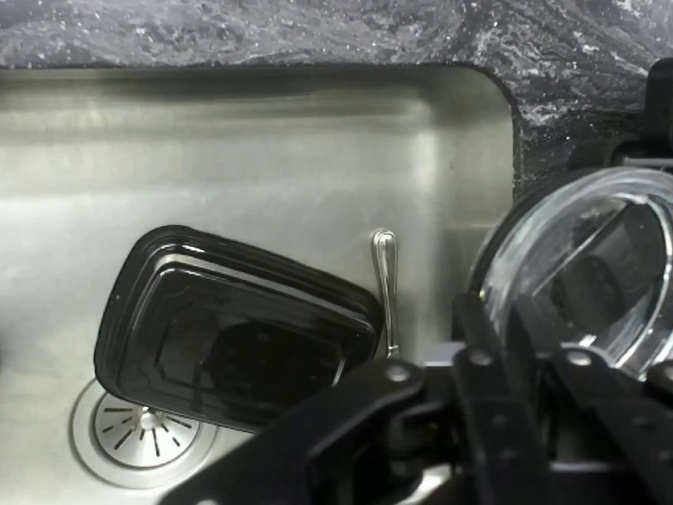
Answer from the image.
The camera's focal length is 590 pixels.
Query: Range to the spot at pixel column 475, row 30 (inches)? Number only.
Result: 14.2
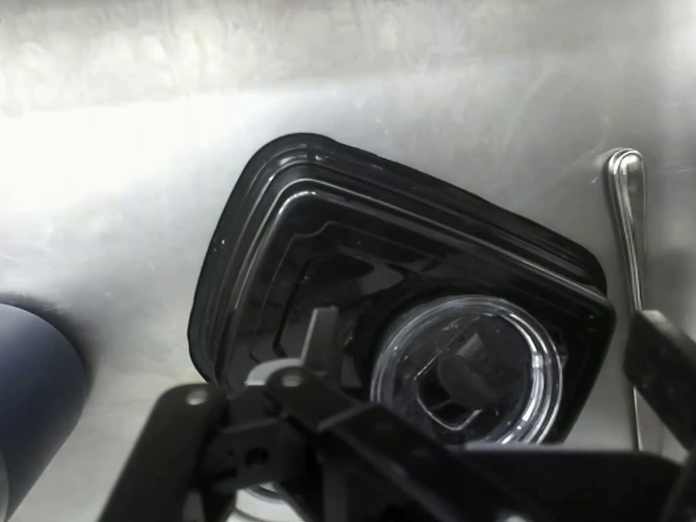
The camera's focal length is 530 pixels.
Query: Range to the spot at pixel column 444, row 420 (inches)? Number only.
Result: 10.9
